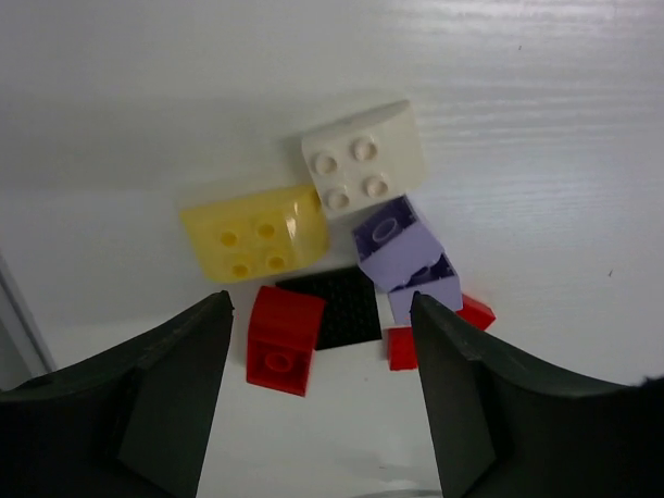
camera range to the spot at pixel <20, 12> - 150 millimetres.
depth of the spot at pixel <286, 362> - 211 millimetres.
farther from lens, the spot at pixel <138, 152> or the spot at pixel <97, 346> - The spot at pixel <97, 346>.
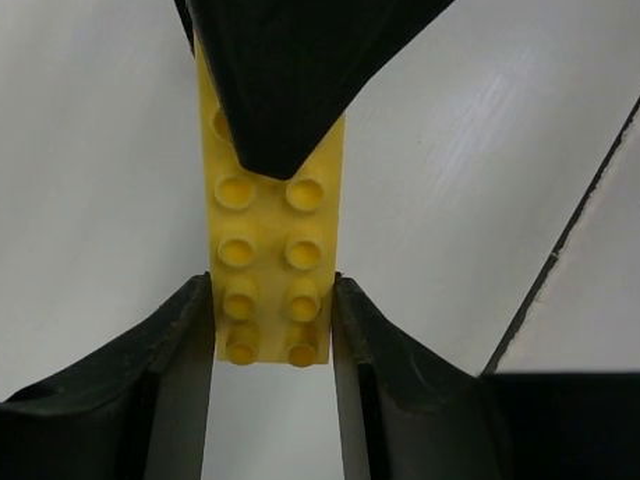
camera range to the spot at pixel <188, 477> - 109 millimetres.
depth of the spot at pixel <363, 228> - 371 millimetres.
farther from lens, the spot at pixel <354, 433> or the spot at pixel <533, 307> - The spot at pixel <533, 307>.
